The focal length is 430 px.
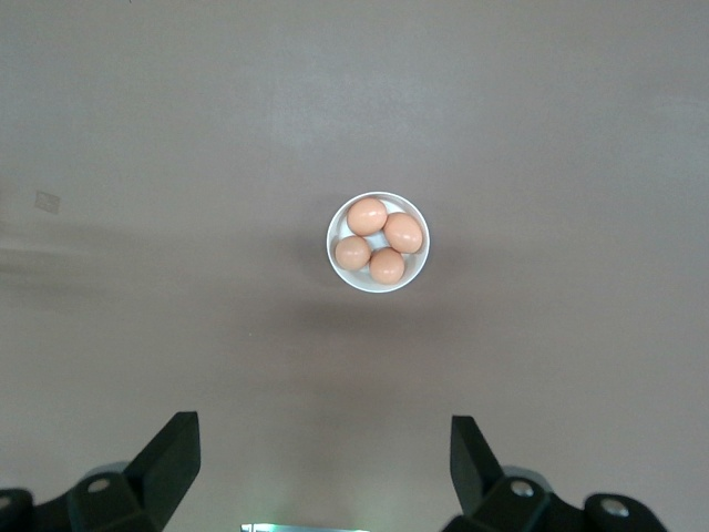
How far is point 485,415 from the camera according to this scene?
1.987 feet

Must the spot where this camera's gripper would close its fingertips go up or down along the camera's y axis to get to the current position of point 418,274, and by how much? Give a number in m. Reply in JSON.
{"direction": "up", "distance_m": 0.051}

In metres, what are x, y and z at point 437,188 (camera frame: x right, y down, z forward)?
(0.098, -0.097, 0.529)

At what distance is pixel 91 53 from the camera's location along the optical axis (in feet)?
1.619

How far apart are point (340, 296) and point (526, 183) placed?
27.3 cm

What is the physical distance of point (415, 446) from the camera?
0.620 metres

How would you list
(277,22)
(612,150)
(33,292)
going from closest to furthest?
(277,22)
(612,150)
(33,292)

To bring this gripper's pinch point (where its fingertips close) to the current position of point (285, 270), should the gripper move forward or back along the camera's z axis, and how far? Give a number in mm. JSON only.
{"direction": "forward", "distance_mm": 392}

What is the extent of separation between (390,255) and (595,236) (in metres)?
0.267

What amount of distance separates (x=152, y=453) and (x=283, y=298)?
447mm

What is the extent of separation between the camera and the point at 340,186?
0.529 m

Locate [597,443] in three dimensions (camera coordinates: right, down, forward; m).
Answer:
(0.349, 0.256, 0.616)

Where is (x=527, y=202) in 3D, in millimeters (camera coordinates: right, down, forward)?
(212, -81, 532)

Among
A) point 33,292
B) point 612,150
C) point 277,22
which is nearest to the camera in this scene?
point 277,22

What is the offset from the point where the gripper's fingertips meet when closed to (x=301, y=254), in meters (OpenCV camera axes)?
(-0.060, -0.077, 0.387)

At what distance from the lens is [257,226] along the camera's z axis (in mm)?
542

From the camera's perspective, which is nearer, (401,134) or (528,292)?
(401,134)

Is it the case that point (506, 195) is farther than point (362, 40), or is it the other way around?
point (506, 195)

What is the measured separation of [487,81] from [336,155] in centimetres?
19.7

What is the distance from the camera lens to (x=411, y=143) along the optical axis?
0.516 m

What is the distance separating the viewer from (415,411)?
606mm

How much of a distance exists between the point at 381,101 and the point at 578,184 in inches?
10.35

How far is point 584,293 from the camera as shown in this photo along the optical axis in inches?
22.05

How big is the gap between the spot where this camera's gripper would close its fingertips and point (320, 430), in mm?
484

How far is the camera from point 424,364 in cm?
58.7

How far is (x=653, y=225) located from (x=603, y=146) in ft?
0.402
